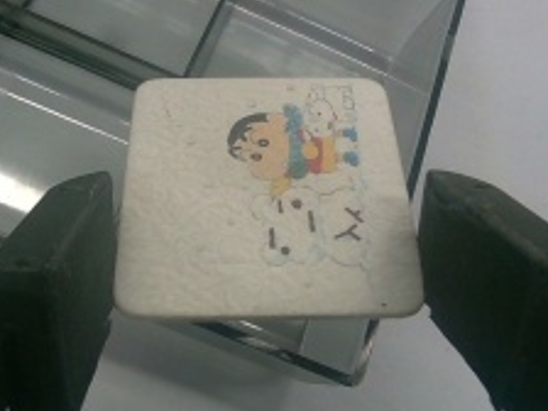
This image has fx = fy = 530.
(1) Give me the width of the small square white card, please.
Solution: Approximately 5.0cm
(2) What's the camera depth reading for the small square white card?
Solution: Approximately 9.2cm
